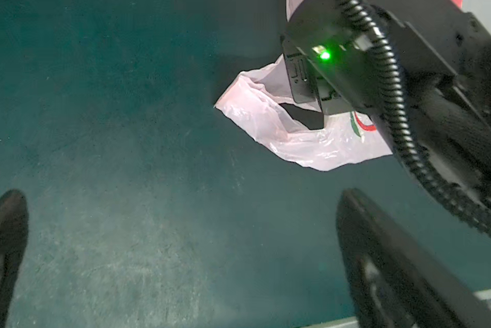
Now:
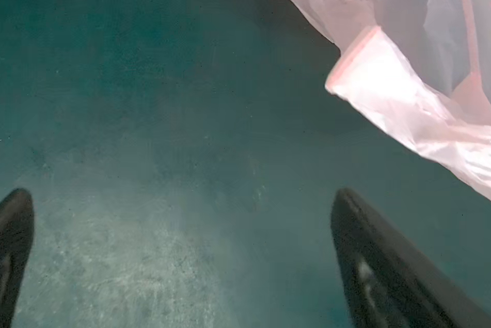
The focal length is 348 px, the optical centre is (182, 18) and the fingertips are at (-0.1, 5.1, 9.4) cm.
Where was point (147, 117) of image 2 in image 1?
[133, 117]
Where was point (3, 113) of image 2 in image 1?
out of view
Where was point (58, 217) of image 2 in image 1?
[51, 210]
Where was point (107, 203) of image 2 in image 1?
[97, 196]
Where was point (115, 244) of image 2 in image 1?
[106, 234]
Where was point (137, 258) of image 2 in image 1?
[126, 246]
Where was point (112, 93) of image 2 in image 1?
[100, 96]
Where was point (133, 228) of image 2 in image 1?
[122, 219]
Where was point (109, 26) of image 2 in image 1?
[95, 35]
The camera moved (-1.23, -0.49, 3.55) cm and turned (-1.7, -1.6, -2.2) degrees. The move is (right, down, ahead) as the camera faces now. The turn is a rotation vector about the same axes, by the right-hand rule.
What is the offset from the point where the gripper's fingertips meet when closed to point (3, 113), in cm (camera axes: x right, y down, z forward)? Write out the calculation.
Match in image 1: out of view, so can't triangulate
Depth ≈ 29.1 cm
Right of the camera ≈ -15.0 cm
Down from the camera ≈ 7.4 cm
From the fingertips = (right, down, depth) - fingertips = (-15.0, 7.4, 29.1) - (-0.1, 5.1, 9.4) = (-14.9, 2.3, 19.7) cm
Between the fingers? no
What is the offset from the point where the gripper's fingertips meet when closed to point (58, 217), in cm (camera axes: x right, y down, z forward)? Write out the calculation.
Match in image 1: (51, 210)
Lens distortion: small
Corrected for the turn = (51, 210) rotated by (1.7, 1.6, 2.2) degrees = (57, 190)
Parallax in y = 190 - 217 = -27 px
Pixels from centre = 190 - 18 = 172 px
Depth = (focal length * move down - pixels from centre * move ahead) / parallax = (348 * (-0.49) - 172 * 3.55) / (-27) = (-170.52 - 610.6) / (-27) = -781.12 / (-27) = 28.9 cm
Right of the camera ≈ -10.4 cm
Down from the camera ≈ 15.4 cm
From the fingertips = (right, down, depth) - fingertips = (-10.4, 15.4, 28.9) - (-0.1, 5.1, 9.4) = (-10.3, 10.3, 19.5) cm
Between the fingers? no
